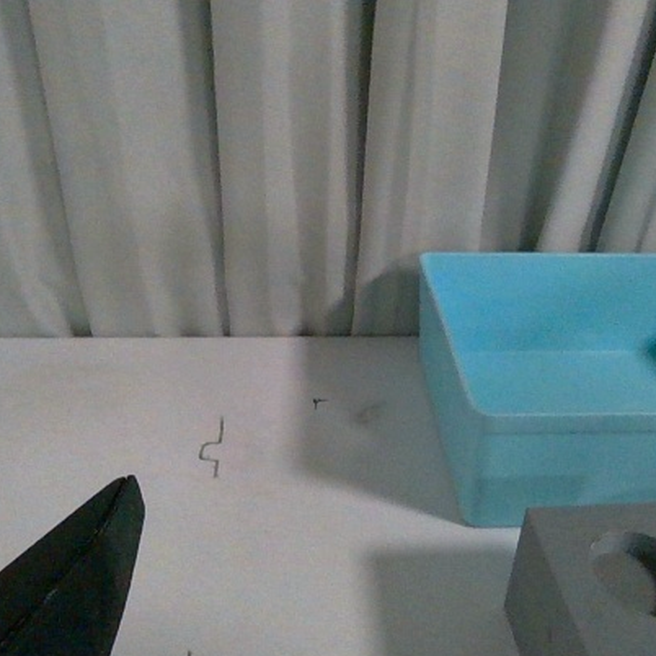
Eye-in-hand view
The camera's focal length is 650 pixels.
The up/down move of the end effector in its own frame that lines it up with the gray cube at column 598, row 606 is 0.174 meters down.
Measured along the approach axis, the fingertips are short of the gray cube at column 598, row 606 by 0.114 meters.
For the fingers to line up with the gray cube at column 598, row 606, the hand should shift 0.108 meters right.
